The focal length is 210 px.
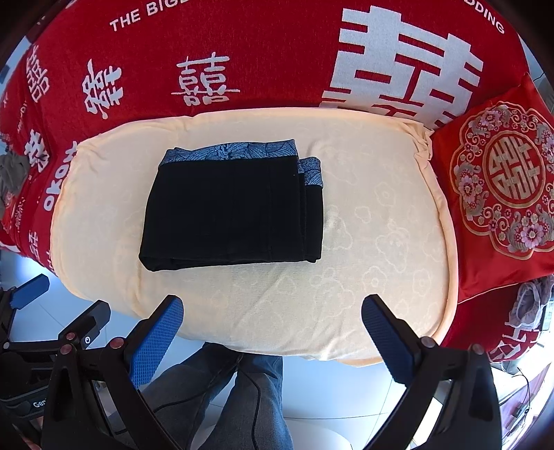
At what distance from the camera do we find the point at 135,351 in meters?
0.06

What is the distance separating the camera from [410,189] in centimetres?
35.6

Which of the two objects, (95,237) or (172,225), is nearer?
(172,225)

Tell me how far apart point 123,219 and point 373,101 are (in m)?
0.62

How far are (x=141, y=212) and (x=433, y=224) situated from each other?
1.990ft

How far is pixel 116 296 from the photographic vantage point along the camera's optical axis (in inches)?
14.11

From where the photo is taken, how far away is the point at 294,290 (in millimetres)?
328

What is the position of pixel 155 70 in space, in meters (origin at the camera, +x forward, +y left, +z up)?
(0.299, 0.250, 0.346)

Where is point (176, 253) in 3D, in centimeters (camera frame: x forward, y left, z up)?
(28.1, 13.7, -2.8)

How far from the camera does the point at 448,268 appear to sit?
312 millimetres

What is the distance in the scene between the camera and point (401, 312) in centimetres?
30.5

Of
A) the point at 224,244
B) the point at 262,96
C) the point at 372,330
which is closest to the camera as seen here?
the point at 372,330

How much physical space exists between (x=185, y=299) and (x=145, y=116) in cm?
49.1

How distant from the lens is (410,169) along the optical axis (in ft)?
1.20

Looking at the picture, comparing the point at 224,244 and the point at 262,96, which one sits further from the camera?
the point at 262,96

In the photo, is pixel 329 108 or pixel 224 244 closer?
pixel 224 244

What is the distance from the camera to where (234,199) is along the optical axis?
292mm

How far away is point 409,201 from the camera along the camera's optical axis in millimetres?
350

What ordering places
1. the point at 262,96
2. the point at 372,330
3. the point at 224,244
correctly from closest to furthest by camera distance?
the point at 372,330 < the point at 224,244 < the point at 262,96

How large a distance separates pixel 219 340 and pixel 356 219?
0.31m

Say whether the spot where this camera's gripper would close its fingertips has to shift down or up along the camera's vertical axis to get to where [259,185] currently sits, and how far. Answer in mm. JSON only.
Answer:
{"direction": "up", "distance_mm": 104}

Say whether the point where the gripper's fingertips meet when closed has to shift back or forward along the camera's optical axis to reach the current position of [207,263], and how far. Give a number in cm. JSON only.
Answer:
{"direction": "forward", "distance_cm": 15.4}

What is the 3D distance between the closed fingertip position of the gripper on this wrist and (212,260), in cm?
17.0

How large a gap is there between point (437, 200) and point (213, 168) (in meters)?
0.43

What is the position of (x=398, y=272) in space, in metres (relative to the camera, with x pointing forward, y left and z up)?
(0.321, -0.216, -0.068)

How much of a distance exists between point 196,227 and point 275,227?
0.11m

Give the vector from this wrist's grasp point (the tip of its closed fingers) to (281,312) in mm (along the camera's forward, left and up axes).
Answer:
(193, -12, -87)
